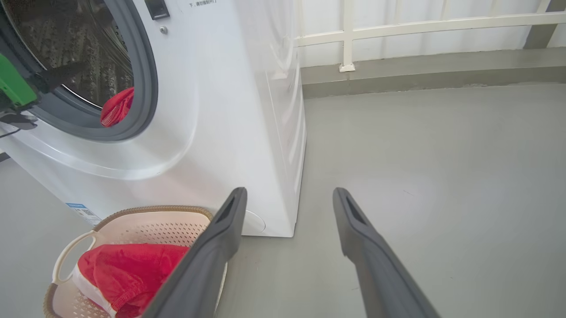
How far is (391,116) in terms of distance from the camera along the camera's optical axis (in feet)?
2.861

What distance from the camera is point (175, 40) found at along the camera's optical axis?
10.40 inches

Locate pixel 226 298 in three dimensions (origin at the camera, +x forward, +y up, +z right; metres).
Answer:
(0.462, -0.262, -0.121)

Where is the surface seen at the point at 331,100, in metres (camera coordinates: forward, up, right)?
(1.054, 0.367, 0.237)

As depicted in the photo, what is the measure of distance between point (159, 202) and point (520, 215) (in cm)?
83.7

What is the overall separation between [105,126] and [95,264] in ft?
0.876

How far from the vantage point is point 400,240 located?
19.50 inches

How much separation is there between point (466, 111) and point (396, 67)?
0.395 meters

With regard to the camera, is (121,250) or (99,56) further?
(99,56)

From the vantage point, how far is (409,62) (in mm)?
1054

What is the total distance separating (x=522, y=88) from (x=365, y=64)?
0.678 meters

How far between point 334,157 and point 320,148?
0.233 ft

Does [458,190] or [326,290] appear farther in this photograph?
[458,190]

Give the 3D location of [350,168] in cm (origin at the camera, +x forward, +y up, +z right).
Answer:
(69.3, 2.6, 21.8)

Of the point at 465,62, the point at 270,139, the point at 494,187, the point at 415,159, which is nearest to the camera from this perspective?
the point at 270,139

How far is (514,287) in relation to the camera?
0.385 metres

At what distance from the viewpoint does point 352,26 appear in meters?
1.004

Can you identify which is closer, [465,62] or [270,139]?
[270,139]

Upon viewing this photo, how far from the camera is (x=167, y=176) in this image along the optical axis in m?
0.417

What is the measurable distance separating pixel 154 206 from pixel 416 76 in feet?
3.716

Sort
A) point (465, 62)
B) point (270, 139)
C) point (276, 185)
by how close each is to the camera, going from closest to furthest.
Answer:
point (270, 139) < point (276, 185) < point (465, 62)

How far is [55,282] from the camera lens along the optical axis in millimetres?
380

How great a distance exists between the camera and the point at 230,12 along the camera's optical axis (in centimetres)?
22.1
